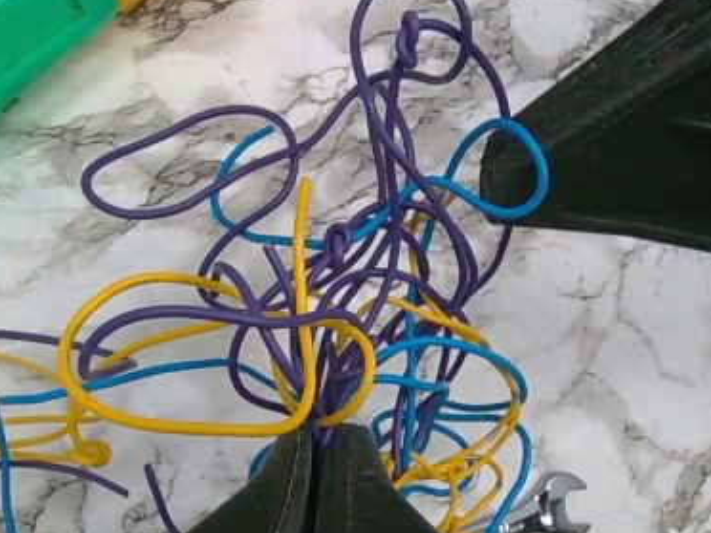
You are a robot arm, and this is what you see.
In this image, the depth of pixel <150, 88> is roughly 296 mm.
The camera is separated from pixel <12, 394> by 231 mm.
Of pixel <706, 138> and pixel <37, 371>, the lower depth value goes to pixel <706, 138>.
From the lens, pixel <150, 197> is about 278 mm away.
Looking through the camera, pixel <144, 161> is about 283 mm away.
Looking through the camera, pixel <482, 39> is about 398 mm away.
